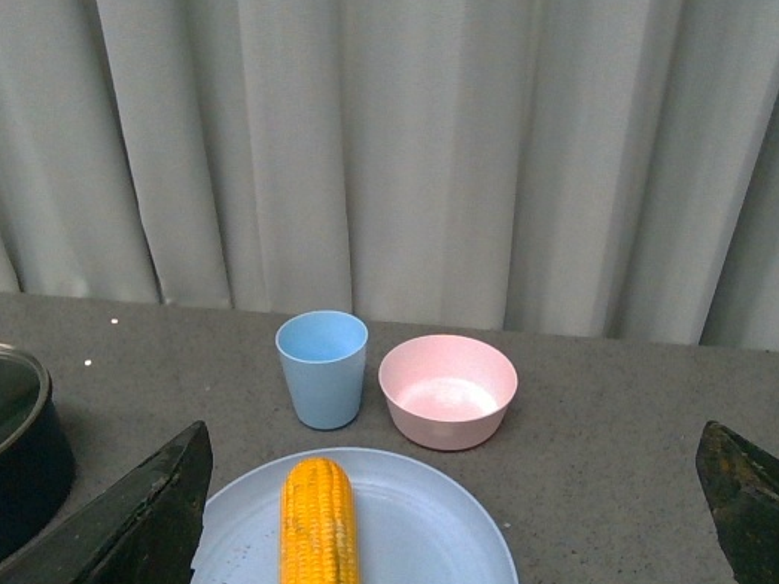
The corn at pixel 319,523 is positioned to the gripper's left.
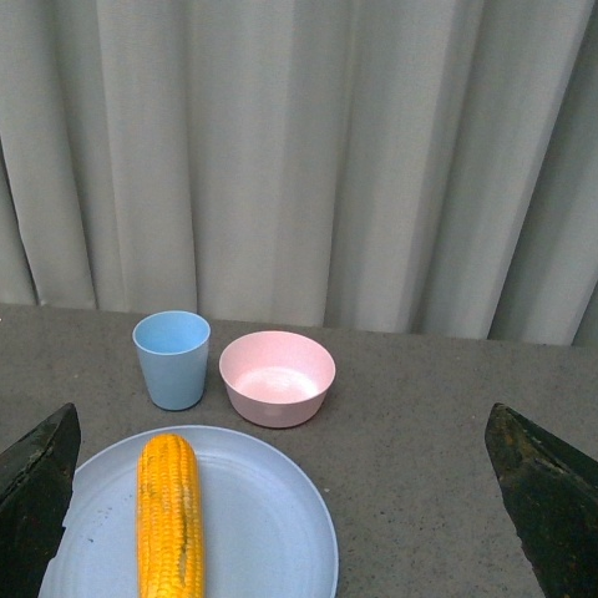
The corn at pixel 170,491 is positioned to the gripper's left.
